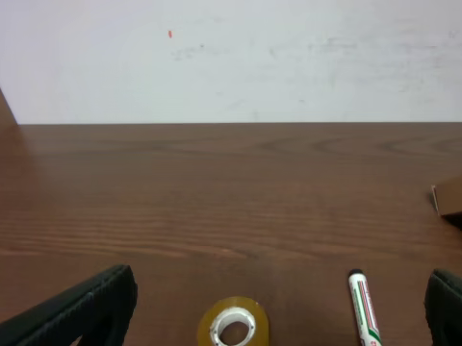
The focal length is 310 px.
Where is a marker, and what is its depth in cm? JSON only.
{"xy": [357, 280], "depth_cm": 27.6}
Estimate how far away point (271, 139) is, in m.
0.553
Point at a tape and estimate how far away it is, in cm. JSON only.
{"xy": [235, 308], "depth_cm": 25.2}
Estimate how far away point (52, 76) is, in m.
0.568
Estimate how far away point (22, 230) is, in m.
0.364
